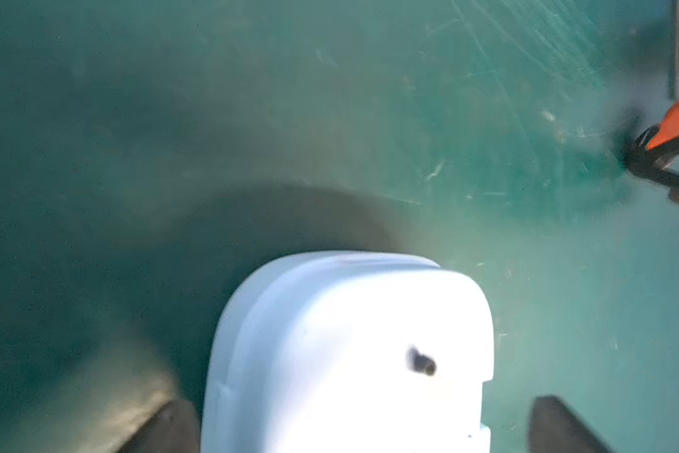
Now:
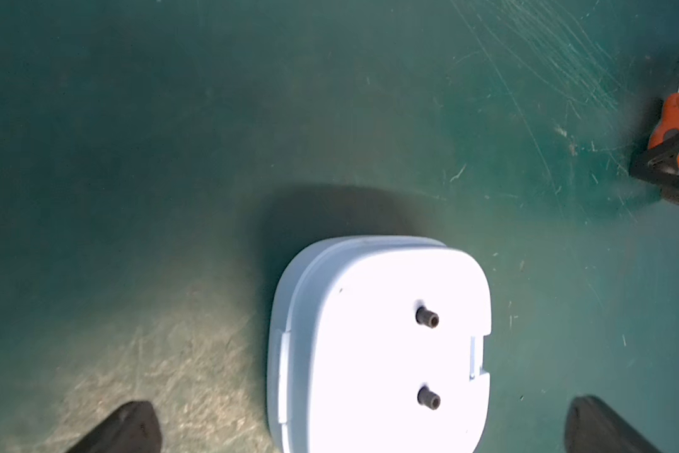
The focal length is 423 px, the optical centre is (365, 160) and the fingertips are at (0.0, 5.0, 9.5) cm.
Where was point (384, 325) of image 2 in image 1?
[366, 377]
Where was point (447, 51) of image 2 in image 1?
[419, 18]
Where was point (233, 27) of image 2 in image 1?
out of view
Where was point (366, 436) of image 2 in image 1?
out of view
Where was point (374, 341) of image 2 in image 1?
[355, 398]
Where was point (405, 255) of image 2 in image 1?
[389, 281]
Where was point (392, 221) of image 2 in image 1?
[359, 231]
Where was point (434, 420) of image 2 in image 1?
out of view
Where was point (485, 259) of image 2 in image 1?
[470, 271]
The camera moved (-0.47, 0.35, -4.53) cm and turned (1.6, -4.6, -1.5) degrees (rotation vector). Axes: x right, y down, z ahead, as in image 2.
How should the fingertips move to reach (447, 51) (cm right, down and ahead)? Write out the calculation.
Same point in image 1: (419, 18)
Lens distortion: small
Corrected for the turn = (419, 18) rotated by (-1.6, 4.6, 1.5) degrees = (457, 31)
Parallax in y = 31 - 51 = -20 px
Pixels from centre = 31 - 160 = -129 px
Depth = (focal length · move down - pixels from centre · move ahead) / parallax = (423 · 0.35 - (-129) · (-4.53)) / (-20) = (148.05 - 584.37) / (-20) = -436.32 / (-20) = 21.8 cm
Right of the camera ≈ 4.2 cm
Down from the camera ≈ -5.2 cm
Offset = (right, down, depth) - fingertips = (4.2, -5.2, 21.8) - (0.0, 5.0, 9.5) = (4.2, -10.2, 12.3) cm
If I closed now, would that point be between the fingertips? no
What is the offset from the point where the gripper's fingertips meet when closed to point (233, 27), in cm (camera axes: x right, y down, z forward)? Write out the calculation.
Same point in image 1: out of view, so can't triangulate
Estimated depth ≈ 16.4 cm
Right of the camera ≈ -5.1 cm
Down from the camera ≈ -4.8 cm
Offset = (right, down, depth) - fingertips = (-5.1, -4.8, 16.4) - (0.0, 5.0, 9.5) = (-5.1, -9.8, 6.9) cm
If I closed now, would that point be between the fingertips? no
